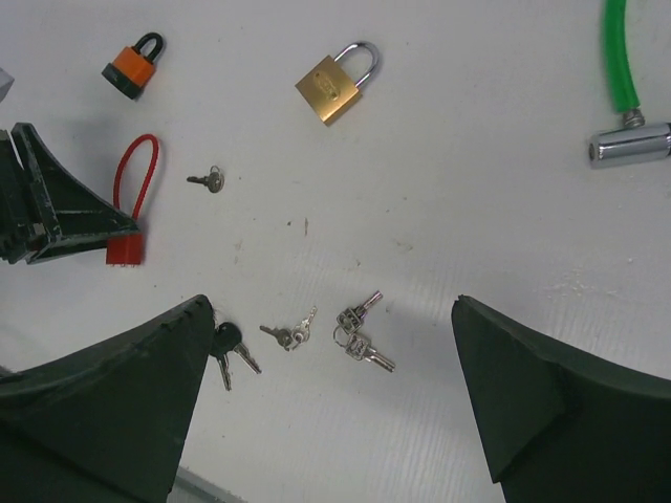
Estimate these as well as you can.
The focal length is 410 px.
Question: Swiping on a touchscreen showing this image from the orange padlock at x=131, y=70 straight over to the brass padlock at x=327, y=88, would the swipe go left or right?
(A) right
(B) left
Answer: (A) right

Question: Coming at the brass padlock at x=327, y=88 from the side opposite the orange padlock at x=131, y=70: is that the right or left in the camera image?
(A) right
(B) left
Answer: (A) right

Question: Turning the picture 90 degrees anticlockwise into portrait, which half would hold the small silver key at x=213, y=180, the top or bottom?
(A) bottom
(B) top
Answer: (A) bottom

